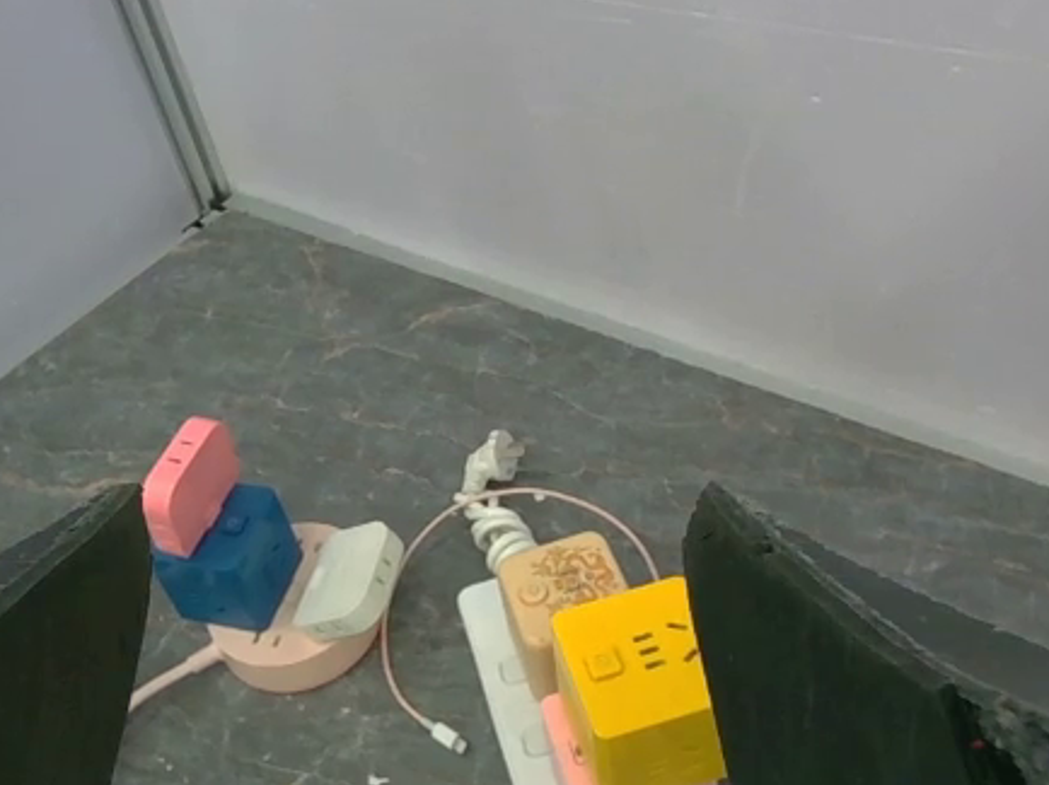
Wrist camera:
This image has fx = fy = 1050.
**Imagine showing someone this image flipped left-to-right; which object would they see farther left, the white adapter or the pink socket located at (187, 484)?**
the white adapter

**If a person has spotted the pink socket, is looking rightward in the picture the right advice for finding the white adapter?**
yes

